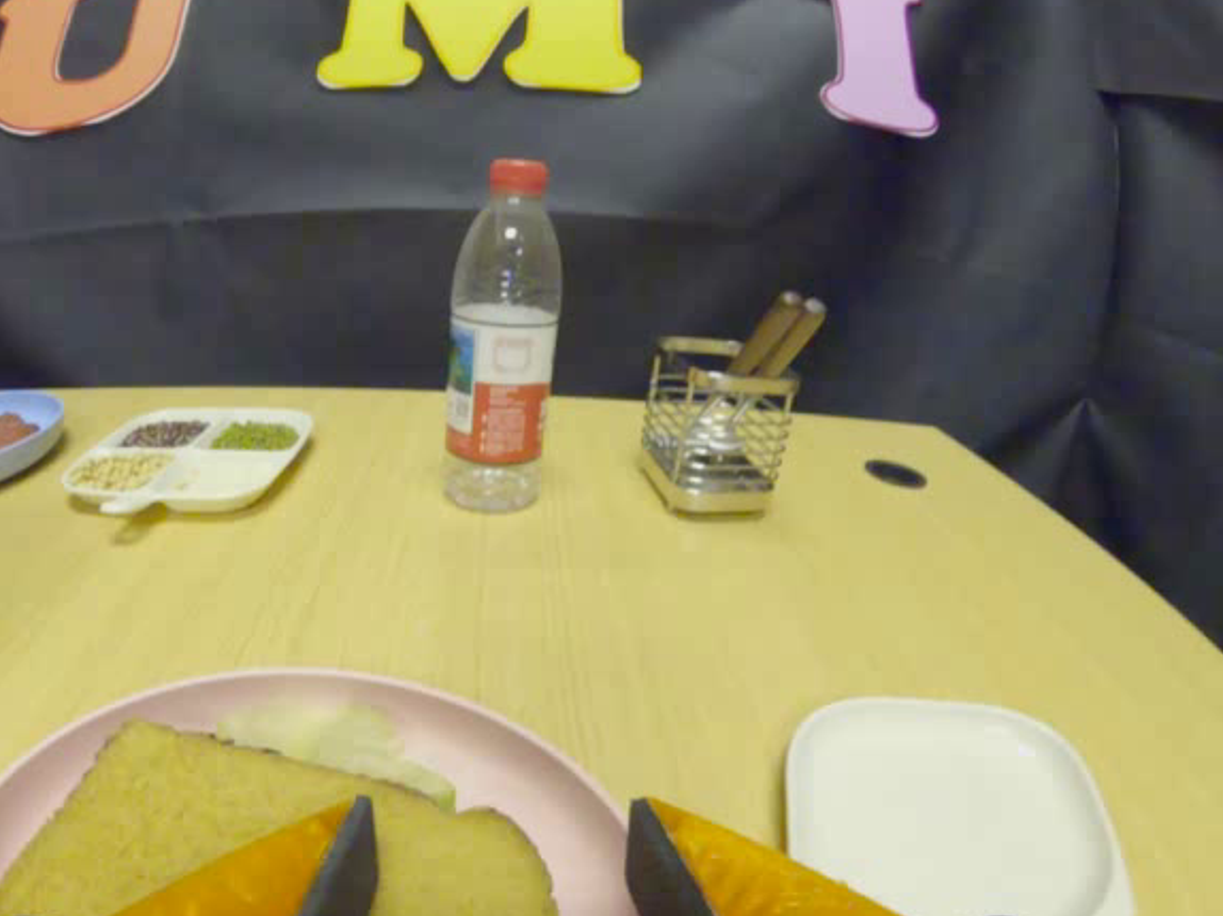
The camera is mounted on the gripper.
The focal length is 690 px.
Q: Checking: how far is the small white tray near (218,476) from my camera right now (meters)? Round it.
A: 0.41
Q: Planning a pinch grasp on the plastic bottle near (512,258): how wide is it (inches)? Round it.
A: 2
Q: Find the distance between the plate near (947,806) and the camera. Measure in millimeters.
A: 213
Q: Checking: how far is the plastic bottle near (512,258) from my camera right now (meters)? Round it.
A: 0.35
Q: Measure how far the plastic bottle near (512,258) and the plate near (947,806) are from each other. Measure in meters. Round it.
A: 0.37
